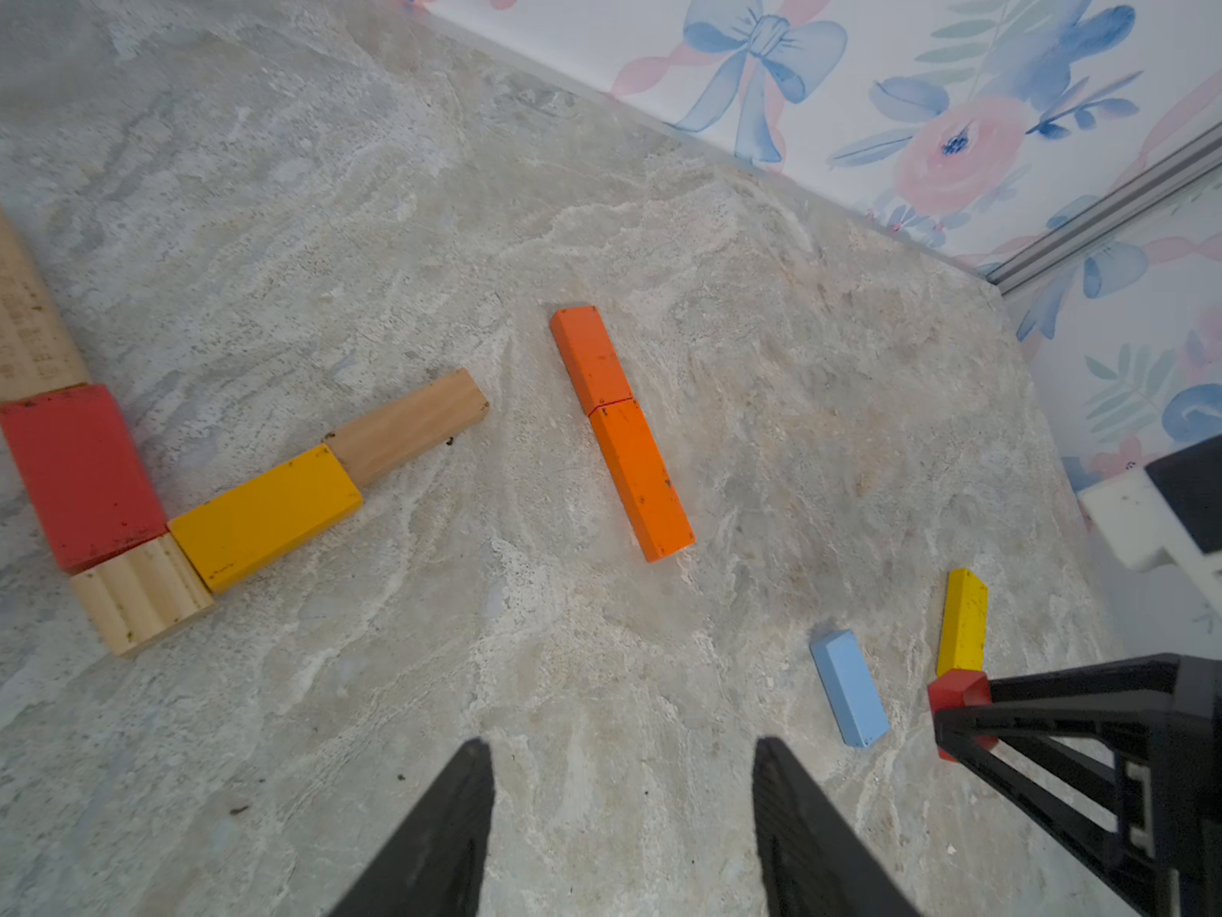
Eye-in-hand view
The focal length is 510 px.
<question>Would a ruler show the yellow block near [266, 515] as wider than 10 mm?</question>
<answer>yes</answer>
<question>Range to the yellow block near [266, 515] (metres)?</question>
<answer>around 0.204 m</answer>
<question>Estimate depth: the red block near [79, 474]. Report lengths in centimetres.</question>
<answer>around 18.1 cm</answer>
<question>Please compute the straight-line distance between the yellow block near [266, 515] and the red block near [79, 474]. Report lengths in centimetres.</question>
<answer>around 5.7 cm</answer>
